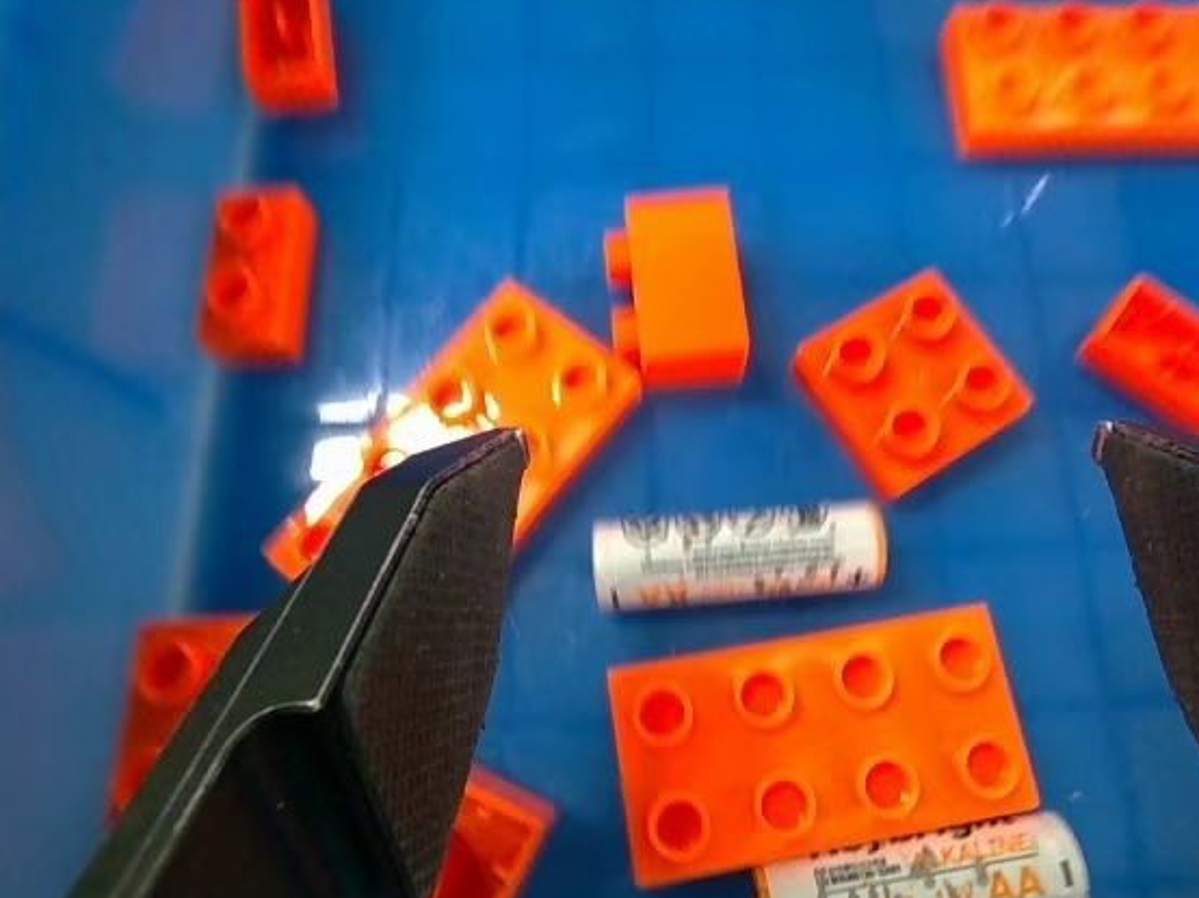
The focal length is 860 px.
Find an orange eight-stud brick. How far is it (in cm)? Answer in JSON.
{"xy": [817, 741], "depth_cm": 12.4}
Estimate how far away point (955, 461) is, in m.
0.151
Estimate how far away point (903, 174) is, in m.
0.175
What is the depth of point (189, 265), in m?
0.149
